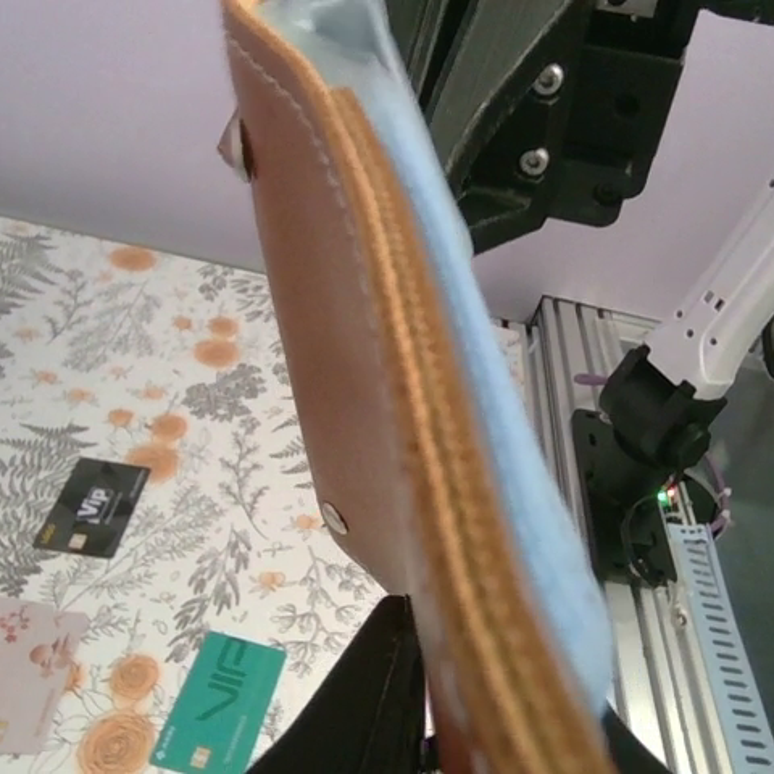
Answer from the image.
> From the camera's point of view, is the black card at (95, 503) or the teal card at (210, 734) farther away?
the black card
